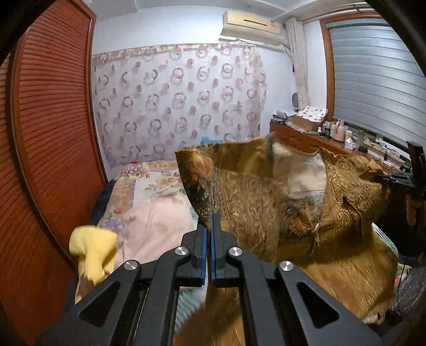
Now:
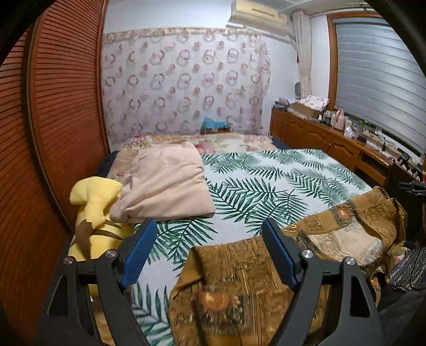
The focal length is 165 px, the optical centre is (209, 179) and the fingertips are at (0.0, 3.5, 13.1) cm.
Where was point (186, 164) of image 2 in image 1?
[175, 232]
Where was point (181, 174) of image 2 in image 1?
[170, 244]
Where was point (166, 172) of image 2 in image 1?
[155, 243]
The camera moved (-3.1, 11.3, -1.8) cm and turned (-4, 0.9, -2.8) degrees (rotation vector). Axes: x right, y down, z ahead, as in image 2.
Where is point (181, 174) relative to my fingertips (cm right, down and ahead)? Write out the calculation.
Same point in image 1: (170, 244)
Lens distortion: too large to triangulate
Estimated depth ≈ 31.6 cm
Right of the camera ≈ -5.3 cm
Down from the camera ≈ -0.8 cm
Offset = (right, down, depth) − fingertips = (-5.3, -0.8, 31.6) − (0.0, 3.5, 13.1) = (-5.3, -4.3, 18.5) cm
Would closing now pinch that exact spot? no
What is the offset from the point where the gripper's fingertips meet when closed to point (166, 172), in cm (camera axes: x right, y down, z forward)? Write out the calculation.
Same point in image 1: (155, 243)
Lens distortion: too large to triangulate
Estimated depth ≈ 31.6 cm
Right of the camera = (x − centre x) × depth / focal length = (166 − 209) × 31.6 / 165 = -8.2 cm
Down from the camera = (y − centre y) × depth / focal length = (172 − 179) × 31.6 / 165 = -1.3 cm
Offset = (right, down, depth) − fingertips = (-8.2, -1.3, 31.6) − (0.0, 3.5, 13.1) = (-8.2, -4.8, 18.5) cm
Would closing now pinch that exact spot? no
